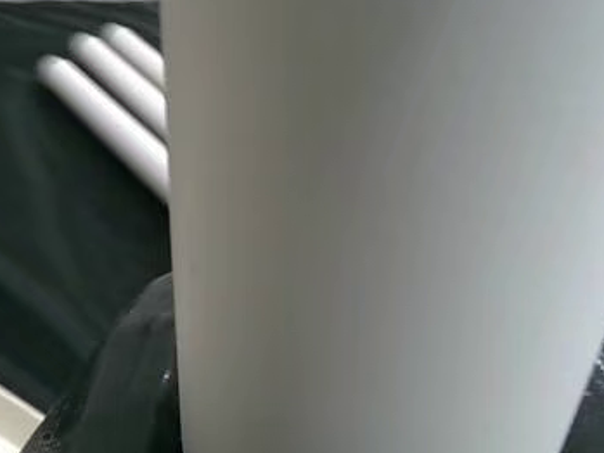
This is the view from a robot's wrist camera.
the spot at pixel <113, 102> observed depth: 548 mm
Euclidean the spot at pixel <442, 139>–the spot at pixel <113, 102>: 529 mm
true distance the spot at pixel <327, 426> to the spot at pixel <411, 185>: 19 mm
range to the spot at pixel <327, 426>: 52 mm
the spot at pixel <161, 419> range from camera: 60 mm
